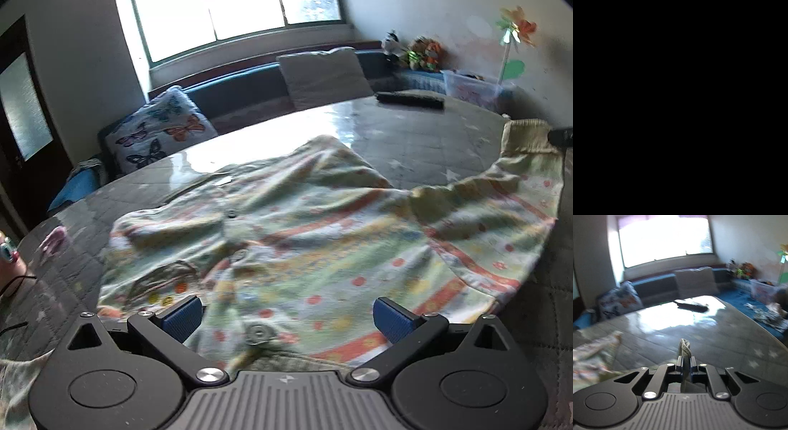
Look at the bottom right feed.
the point at [614, 268] range from camera:
1.75 m
the shirt @ [585, 357] depth estimate:
0.30 m
nearest to cam (the point at [685, 286]|the point at [637, 263]):
The point at [685, 286]
the point at [696, 235] depth estimate:
2.28 m
the point at [598, 338] z distance from camera:
0.41 m
Distance (the point at [690, 259], the point at [637, 263]):
1.16 m
the shirt @ [585, 357] distance from the point at [696, 235]:
2.97 m
